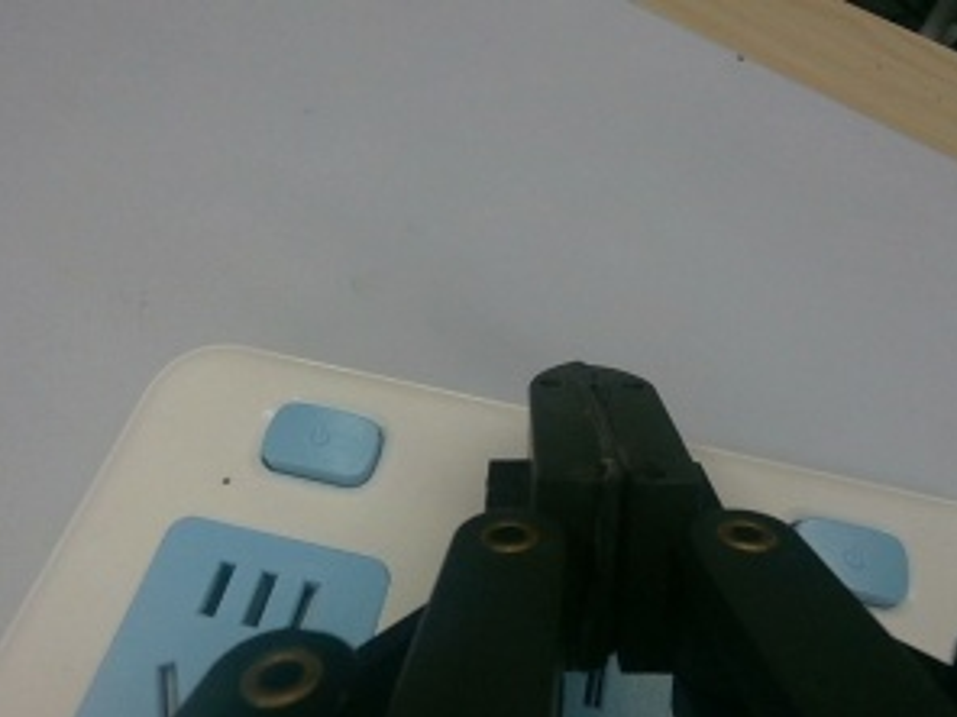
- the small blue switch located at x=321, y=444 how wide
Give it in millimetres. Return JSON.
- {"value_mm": 12}
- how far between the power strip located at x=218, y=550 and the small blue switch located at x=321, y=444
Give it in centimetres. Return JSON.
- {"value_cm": 2.1}
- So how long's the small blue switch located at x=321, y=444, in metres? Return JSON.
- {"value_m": 0.018}
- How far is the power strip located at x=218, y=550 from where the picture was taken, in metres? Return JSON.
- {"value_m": 0.103}
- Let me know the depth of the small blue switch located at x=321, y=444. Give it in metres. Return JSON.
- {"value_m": 0.111}
